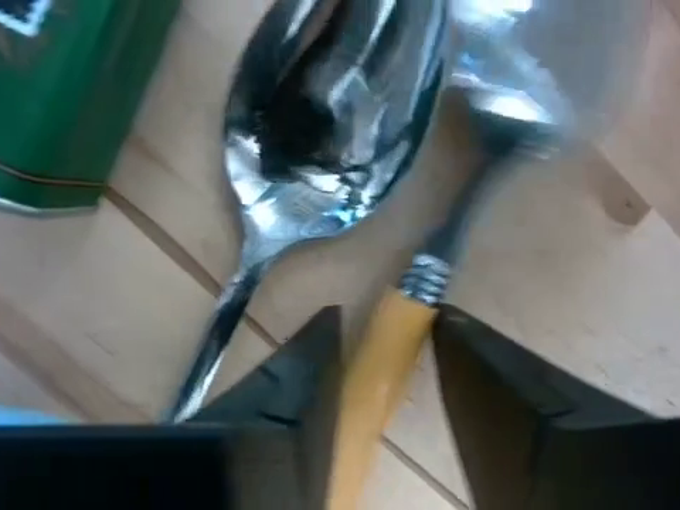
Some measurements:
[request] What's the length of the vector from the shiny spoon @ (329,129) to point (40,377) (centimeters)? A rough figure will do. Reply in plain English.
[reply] The 3D distance between the shiny spoon @ (329,129) and point (40,377) comes to 8cm.
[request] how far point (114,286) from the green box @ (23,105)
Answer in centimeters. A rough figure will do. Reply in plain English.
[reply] The green box @ (23,105) lies at a distance from point (114,286) of about 4cm.
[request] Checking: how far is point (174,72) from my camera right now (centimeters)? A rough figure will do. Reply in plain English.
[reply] The camera's distance to point (174,72) comes out to 10cm.
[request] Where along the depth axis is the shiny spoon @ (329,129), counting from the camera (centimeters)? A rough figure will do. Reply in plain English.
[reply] The camera's distance to the shiny spoon @ (329,129) comes out to 9cm.
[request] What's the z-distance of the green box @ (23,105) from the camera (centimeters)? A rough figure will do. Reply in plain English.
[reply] The camera is separated from the green box @ (23,105) by 7cm.
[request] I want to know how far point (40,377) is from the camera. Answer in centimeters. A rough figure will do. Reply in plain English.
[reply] Point (40,377) lies at roughly 10cm from the camera.
